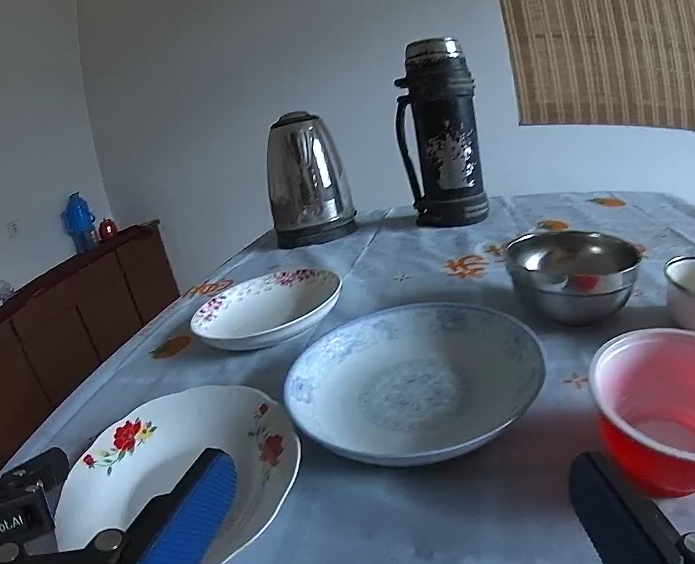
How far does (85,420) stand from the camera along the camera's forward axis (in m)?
0.347

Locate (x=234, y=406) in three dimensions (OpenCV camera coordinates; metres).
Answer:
(-0.082, 0.087, 0.281)

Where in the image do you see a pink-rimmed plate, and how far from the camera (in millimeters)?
(267, 309), 499 millimeters

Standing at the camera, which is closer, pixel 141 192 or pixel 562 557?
pixel 562 557

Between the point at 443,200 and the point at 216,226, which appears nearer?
the point at 443,200

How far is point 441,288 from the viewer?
0.454m

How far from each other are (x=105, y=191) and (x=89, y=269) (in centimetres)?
91.0

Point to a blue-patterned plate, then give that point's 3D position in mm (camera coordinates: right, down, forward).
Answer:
(415, 382), at (50, 74, 296)

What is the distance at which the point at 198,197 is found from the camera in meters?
2.353

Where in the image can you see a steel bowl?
[574,274]

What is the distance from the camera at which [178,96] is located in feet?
7.034

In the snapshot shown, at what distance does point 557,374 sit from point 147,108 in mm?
2689

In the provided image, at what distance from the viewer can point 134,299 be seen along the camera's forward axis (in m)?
2.249

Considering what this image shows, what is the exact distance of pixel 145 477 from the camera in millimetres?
250

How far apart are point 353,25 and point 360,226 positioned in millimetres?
1504

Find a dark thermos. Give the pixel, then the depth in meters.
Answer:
(443, 134), 0.647 meters

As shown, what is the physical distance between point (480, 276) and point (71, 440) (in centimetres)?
48.1

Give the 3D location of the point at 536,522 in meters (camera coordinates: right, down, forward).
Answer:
(0.092, 0.119, 0.165)

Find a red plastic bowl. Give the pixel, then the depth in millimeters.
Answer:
(685, 410), 186 millimeters

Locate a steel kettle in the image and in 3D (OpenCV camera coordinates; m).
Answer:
(308, 181), at (-0.074, -0.184, 0.744)

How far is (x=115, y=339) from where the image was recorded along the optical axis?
6.786 ft

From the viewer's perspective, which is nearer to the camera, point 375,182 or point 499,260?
point 499,260

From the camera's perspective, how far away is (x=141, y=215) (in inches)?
99.35
